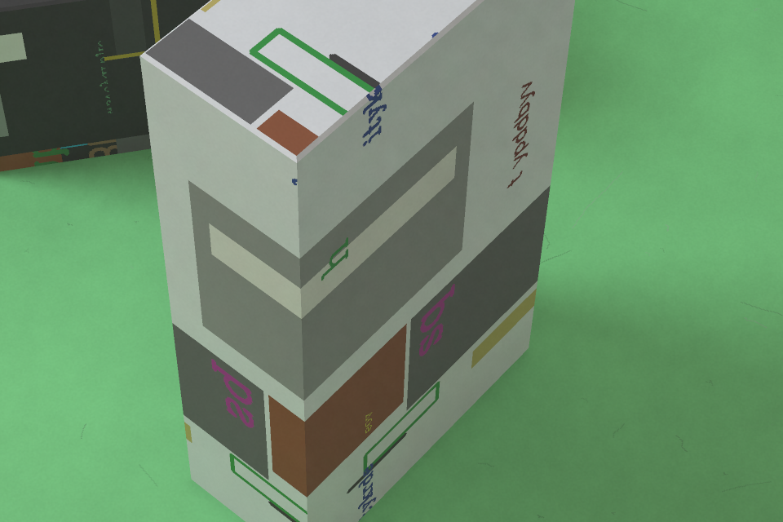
The surface at column 718, row 198 is how far from the camera, in centimeters? 58.6 cm
Is the surface at column 235, row 351 more than 80 cm from where the picture was taken? no
Which has the larger depth value, the surface at column 574, row 112 or the surface at column 441, row 374? the surface at column 574, row 112
how far is it the surface at column 718, row 198 to the surface at column 493, row 103
Report lengths in centimeters. 16.8 cm
